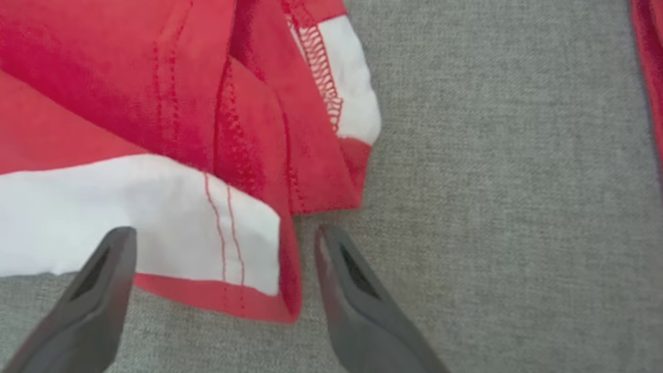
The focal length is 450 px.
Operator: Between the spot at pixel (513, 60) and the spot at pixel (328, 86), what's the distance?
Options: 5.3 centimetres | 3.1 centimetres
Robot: 5.3 centimetres
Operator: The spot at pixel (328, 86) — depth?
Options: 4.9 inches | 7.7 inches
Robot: 4.9 inches
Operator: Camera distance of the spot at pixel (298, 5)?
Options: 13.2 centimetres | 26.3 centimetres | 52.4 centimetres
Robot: 13.2 centimetres
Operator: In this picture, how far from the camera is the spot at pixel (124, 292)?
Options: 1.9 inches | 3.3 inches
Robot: 3.3 inches
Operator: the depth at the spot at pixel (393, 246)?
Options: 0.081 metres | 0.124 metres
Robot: 0.124 metres
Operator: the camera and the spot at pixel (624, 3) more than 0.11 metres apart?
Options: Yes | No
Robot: Yes
